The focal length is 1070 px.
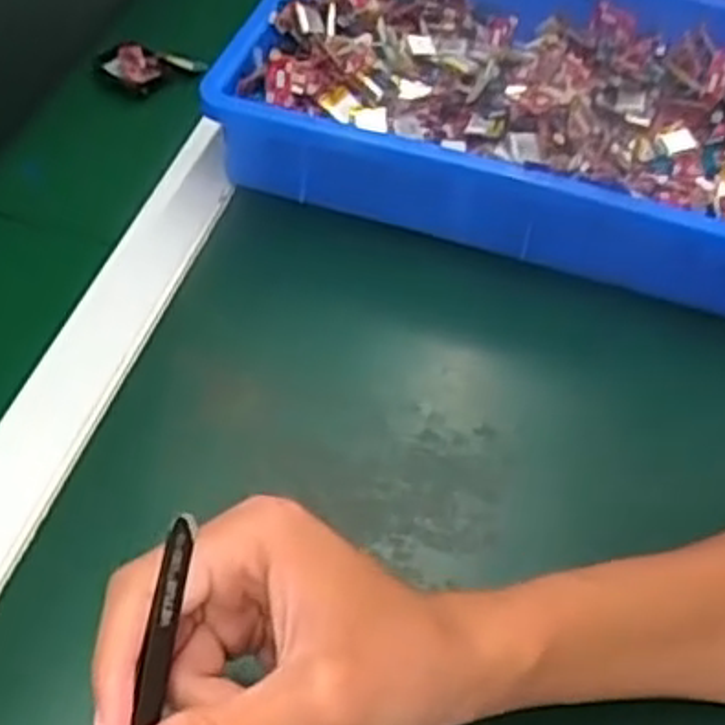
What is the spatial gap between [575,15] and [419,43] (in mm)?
116

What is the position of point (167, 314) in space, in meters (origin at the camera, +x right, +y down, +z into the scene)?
(-0.099, -0.024, 0.543)

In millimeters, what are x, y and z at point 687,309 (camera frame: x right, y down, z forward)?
(171, -28, 574)

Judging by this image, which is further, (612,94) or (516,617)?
(612,94)

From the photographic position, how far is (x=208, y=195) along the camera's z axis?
24.02 inches

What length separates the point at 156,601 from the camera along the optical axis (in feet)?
1.030

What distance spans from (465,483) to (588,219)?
0.519 feet

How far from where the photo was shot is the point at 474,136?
594mm

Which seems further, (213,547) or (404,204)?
(404,204)

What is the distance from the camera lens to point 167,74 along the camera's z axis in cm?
67.8

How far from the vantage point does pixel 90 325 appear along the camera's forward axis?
0.531m

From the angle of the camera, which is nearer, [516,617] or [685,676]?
[516,617]

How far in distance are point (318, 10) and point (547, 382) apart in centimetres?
26.3

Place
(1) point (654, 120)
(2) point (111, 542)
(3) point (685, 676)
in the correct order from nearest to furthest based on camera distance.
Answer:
(3) point (685, 676) < (2) point (111, 542) < (1) point (654, 120)

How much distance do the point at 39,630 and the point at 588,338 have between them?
1.032 feet

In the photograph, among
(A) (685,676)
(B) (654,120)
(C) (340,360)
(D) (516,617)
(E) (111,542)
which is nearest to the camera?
(D) (516,617)

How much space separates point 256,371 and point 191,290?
0.062 meters

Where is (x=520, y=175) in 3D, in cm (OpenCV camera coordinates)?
(7.8, -9.3, 54.2)

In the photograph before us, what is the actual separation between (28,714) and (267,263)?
0.923 feet

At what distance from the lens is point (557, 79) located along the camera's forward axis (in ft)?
2.156

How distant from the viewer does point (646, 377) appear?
54.7 cm

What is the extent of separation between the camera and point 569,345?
566 mm

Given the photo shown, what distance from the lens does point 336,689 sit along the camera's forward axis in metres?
0.305
